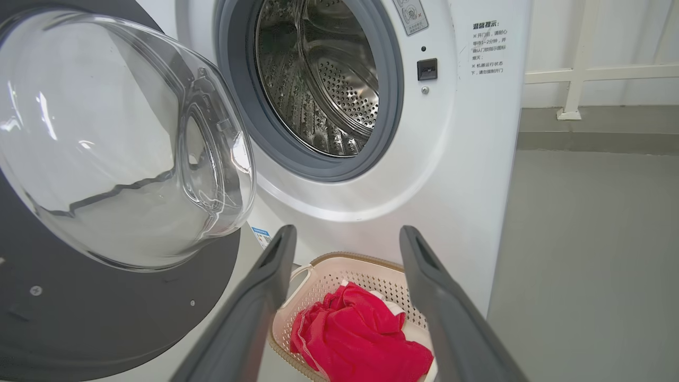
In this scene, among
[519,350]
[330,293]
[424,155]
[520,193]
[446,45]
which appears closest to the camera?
[446,45]

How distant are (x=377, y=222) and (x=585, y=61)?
1083 mm

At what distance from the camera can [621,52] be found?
884mm

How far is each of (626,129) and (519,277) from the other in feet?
2.53

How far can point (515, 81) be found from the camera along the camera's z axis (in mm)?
262

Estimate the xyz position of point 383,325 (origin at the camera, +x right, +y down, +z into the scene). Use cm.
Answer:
(7.8, 20.3, 47.0)

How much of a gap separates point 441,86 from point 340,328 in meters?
0.39

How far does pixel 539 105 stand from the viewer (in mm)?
1115

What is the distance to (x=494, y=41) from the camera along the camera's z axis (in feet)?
0.82

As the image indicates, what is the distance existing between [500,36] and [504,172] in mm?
148

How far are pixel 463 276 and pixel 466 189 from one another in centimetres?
17.6

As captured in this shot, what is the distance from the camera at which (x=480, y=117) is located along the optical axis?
0.29 metres

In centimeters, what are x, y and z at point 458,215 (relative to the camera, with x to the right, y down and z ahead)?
(17.4, 0.4, 38.5)

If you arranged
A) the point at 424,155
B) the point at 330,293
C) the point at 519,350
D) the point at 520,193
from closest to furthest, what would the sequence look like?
the point at 424,155 → the point at 519,350 → the point at 330,293 → the point at 520,193

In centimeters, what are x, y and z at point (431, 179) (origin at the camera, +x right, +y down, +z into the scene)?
(13.0, -4.7, 37.1)

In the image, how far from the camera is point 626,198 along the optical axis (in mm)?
716

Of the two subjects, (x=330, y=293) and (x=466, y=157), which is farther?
(x=330, y=293)

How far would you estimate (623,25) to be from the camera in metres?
0.84

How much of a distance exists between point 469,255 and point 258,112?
48.1 cm

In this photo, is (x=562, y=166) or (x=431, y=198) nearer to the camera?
(x=431, y=198)

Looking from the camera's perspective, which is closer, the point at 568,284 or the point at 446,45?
the point at 446,45

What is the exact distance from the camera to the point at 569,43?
36.97 inches

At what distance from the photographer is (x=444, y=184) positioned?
36.8 cm
